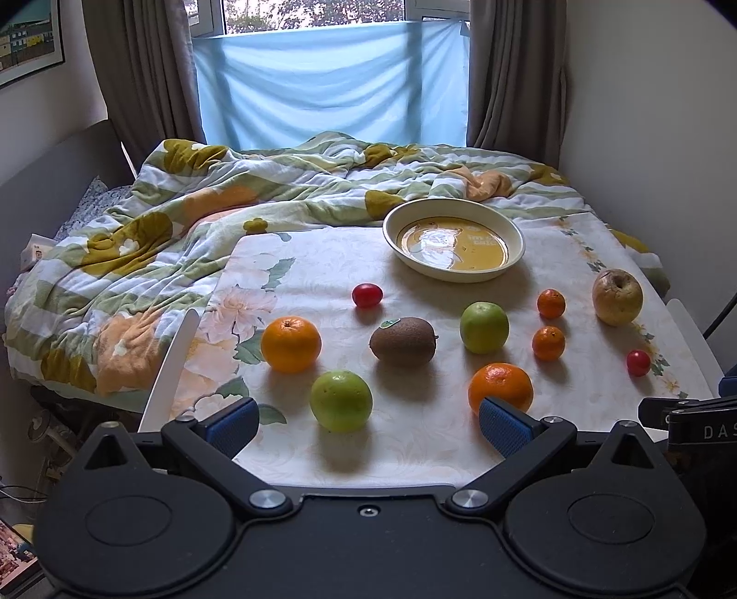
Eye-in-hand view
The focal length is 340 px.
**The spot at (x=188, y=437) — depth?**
Approx. 8.1 centimetres

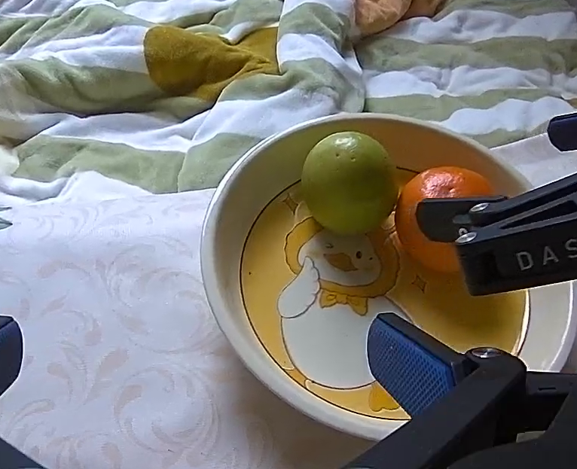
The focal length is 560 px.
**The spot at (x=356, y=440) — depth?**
Approx. 24.2 centimetres

